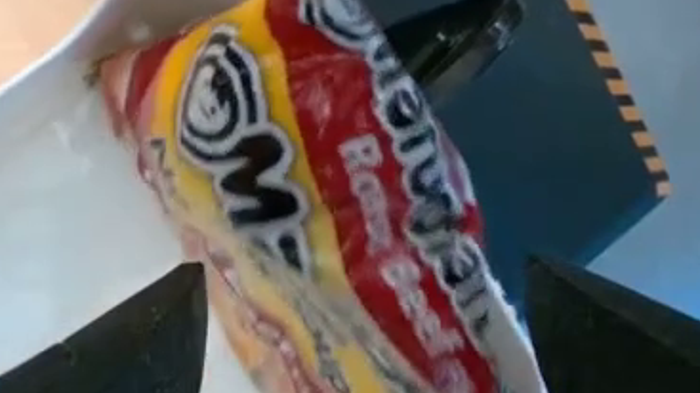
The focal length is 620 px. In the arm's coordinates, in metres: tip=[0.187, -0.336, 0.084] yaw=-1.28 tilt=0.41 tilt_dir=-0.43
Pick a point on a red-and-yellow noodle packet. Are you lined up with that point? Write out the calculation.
Red-and-yellow noodle packet: at (350, 229)
Where the gripper would land: (361, 295)
Error right in the image ≈ -0.008 m
Error up in the image ≈ 0.014 m
Image right, in the arm's axes = (cos(yaw), sin(yaw)) = (cos(-1.28), sin(-1.28)) = (0.287, -0.958)
Image up, in the arm's axes = (-sin(yaw), cos(yaw)) = (0.958, 0.287)
Move = error right × image right + error up × image up = -0.008 × (0.287, -0.958) + 0.014 × (0.958, 0.287) = (0.011, 0.012) m
Goal = tip + move = (0.187, -0.336) + (0.011, 0.012) = (0.198, -0.324) m
Length of the move = √(0.011² + 0.012²) = 0.016 m
Lined up (within 0.02 m)? 0.016 < 0.02, so yes
